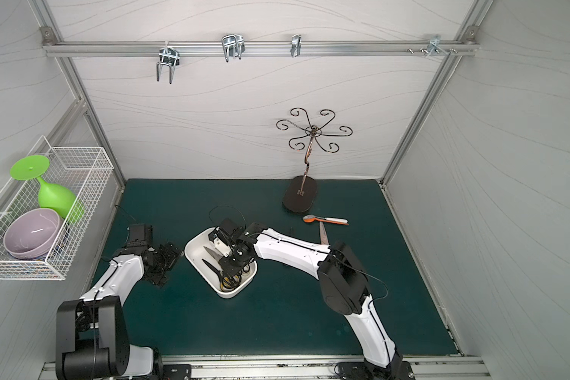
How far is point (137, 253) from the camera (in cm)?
64.0
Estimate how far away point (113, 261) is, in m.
0.61
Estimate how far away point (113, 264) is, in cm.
59.6
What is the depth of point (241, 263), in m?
0.81
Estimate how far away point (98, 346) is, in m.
0.44
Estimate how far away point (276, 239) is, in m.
0.65
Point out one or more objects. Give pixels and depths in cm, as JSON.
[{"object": "aluminium base rail", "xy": [213, 378], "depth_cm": 76.7}, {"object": "brown metal hook stand", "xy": [295, 199], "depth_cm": 117.1}, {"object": "white wire basket", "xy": [52, 204], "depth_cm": 64.7}, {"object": "green plastic goblet", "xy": [65, 202], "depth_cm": 64.2}]
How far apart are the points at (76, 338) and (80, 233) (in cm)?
29.9
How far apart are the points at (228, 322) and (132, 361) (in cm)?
38.1
